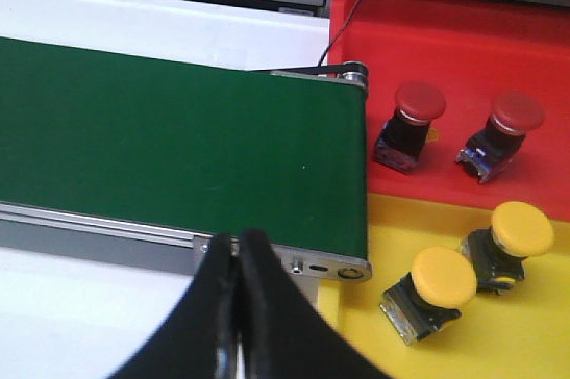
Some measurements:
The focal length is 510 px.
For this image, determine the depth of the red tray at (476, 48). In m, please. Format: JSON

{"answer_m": 0.538}

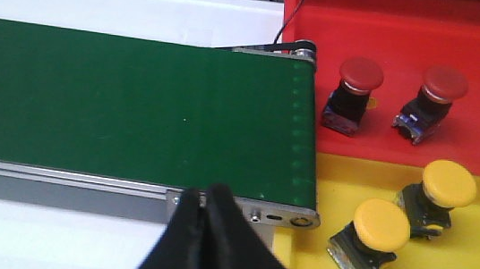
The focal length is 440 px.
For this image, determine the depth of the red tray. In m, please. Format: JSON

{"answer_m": 0.537}

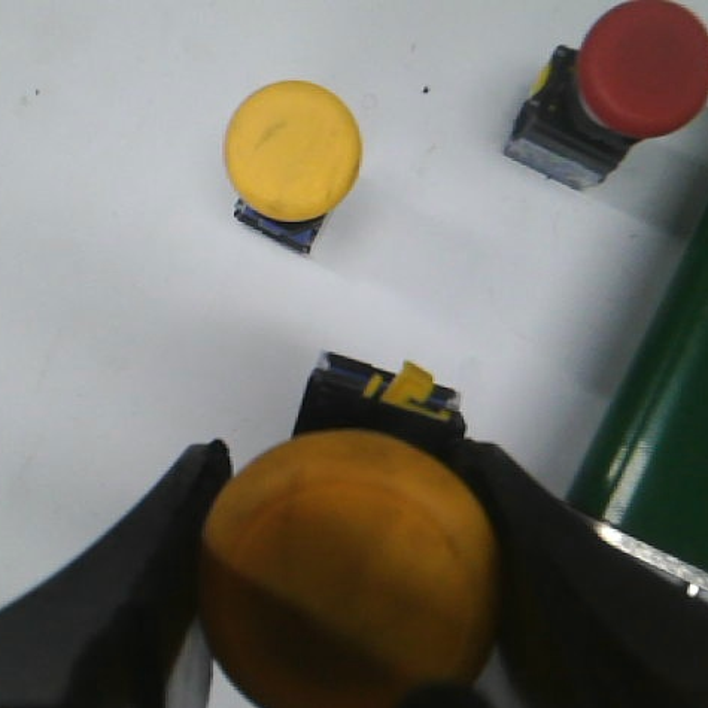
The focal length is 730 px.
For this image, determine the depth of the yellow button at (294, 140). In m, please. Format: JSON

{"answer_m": 0.201}

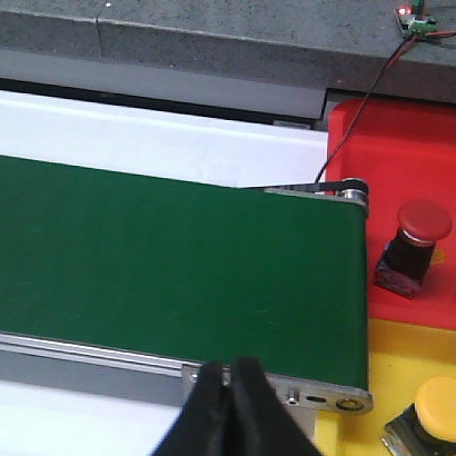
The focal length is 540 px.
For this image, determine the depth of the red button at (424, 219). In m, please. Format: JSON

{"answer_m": 0.386}

